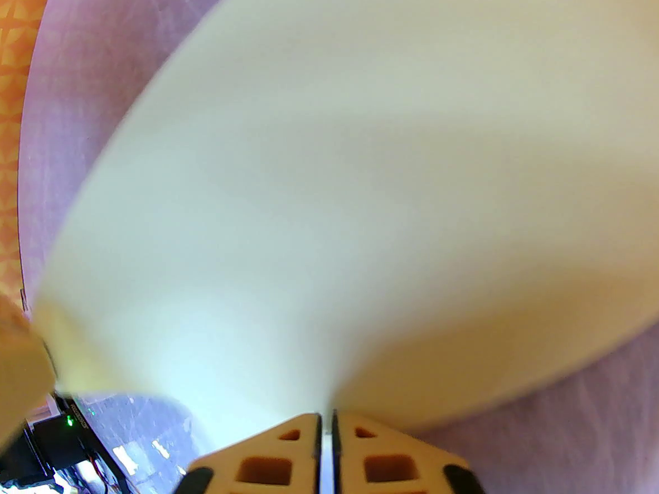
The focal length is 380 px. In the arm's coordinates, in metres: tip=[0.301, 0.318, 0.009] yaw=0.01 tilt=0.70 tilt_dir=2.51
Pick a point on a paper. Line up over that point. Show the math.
Paper: pixel (347, 174)
Where the gripper would land: (338, 404)
Offset right in the picture ≈ 0.003 m
Offset up in the picture ≈ 0.061 m
Picture right, in the arm's axes = (cos(yaw), sin(yaw)) = (cos(0.01), sin(0.01)) = (1.000, 0.010)
Picture up, in the arm's axes = (-sin(yaw), cos(yaw)) = (-0.010, 1.000)
Move = offset right × picture right + offset up × picture up = 0.003 × (1.000, 0.010) + 0.061 × (-0.010, 1.000) = (0.002, 0.061) m
Goal = tip + move = (0.301, 0.318) + (0.002, 0.061) = (0.303, 0.379) m
Distance to move = √(0.002² + 0.061²) = 0.061 m
Lined up before moving (within 0.02 m)? 0.061 ≥ 0.02, so no
